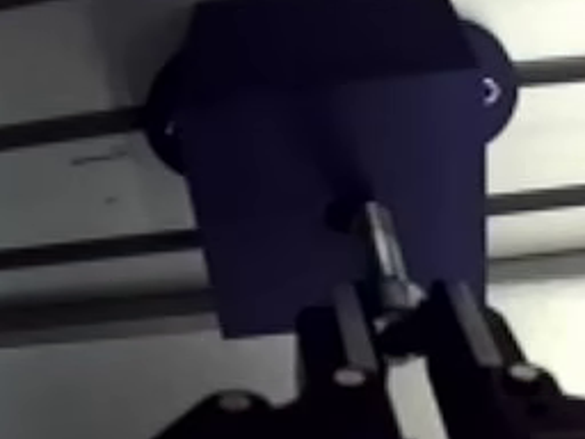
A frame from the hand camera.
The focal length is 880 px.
- the dark blue block @ (330,136) camera range: 8.2 in
- pixel (117,396) depth: 13.5 in
- estimated depth of pixel (305,56): 8.6 in
- pixel (229,398) camera distance: 5.1 in
- pixel (375,1) observed depth: 9.5 in
- depth at pixel (314,268): 9.1 in
- pixel (405,133) camera depth: 8.2 in
- depth reading for pixel (83,206): 11.9 in
